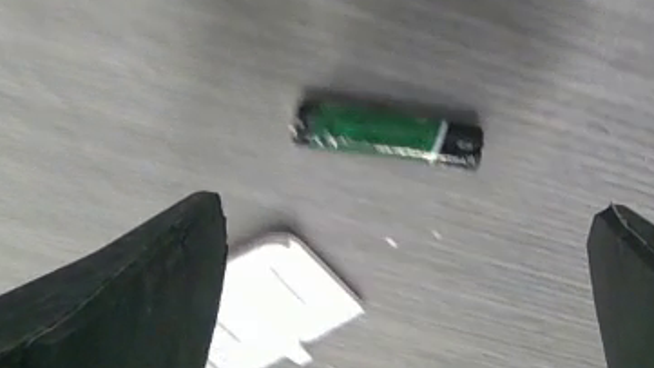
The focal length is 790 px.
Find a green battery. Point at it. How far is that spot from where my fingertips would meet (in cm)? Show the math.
Where the fingertips would meet: at (405, 209), depth ≈ 14.9 cm
Green battery: at (339, 125), depth ≈ 18.1 cm
Forward = object depth - fingertip depth = 18.1 - 14.9 = 3.2 cm
Right of the fingertips ≈ -1.6 cm
Down from the fingertips ≈ -1.6 cm
Total distance = sqrt(forward^2 + right^2 + down^2) = sqrt(3.2^2 + (-1.6)^2 + (-1.6)^2) = 3.9 cm
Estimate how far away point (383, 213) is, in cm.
19.7
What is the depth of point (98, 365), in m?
0.089
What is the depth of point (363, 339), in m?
0.218
